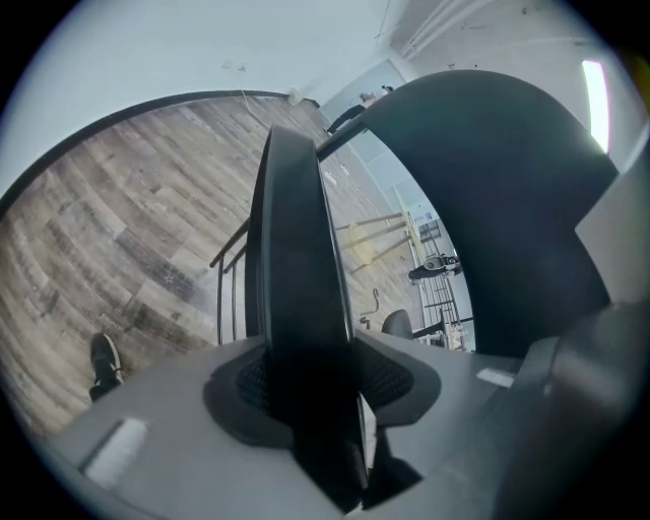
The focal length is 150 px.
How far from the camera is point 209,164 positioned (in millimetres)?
691

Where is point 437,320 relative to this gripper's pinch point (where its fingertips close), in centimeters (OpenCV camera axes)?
(300.5, 162.5, 323.7)

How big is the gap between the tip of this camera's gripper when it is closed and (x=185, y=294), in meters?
0.671

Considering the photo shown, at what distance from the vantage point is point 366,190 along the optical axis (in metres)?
3.031

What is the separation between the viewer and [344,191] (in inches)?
80.61

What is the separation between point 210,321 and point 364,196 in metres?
2.893

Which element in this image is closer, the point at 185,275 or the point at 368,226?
the point at 185,275

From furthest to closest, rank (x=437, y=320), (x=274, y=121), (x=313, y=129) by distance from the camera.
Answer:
1. (x=437, y=320)
2. (x=313, y=129)
3. (x=274, y=121)

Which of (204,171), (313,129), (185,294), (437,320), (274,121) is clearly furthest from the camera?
(437,320)

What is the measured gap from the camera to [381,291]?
1928 mm

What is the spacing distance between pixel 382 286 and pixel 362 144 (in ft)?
11.987

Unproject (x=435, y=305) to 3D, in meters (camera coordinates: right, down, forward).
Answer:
(2.927, 1.260, 3.402)

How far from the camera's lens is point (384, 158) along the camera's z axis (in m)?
3.548

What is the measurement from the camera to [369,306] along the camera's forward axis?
156.4 centimetres

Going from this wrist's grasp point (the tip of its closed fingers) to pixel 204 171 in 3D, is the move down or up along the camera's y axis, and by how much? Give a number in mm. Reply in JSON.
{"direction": "up", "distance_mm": 531}

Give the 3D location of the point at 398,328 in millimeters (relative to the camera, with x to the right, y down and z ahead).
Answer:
(478, 454, 865)

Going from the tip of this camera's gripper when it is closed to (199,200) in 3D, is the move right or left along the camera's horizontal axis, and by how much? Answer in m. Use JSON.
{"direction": "left", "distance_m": 0.620}

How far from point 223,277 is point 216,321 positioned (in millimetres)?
195

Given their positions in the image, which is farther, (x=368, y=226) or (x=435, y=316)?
(x=435, y=316)

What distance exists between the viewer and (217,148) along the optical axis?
74.6 centimetres

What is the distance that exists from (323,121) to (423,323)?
552.5cm

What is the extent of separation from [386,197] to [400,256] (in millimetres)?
1981

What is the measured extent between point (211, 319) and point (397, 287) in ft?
8.940

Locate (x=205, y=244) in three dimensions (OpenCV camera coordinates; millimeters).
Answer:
(-534, -58, 599)

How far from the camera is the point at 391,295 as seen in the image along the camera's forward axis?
219.7cm

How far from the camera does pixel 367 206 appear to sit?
2641mm

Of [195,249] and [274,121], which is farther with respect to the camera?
[274,121]
